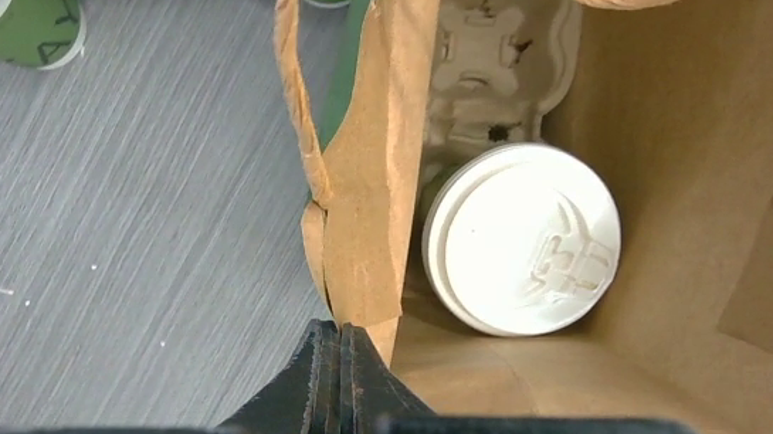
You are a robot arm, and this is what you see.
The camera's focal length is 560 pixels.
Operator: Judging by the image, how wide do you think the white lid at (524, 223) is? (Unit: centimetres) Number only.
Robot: 9.2
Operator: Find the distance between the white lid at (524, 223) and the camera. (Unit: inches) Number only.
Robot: 10.2
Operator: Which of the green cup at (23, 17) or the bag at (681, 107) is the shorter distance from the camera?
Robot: bag
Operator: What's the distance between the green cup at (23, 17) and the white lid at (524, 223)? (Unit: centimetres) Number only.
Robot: 29.3
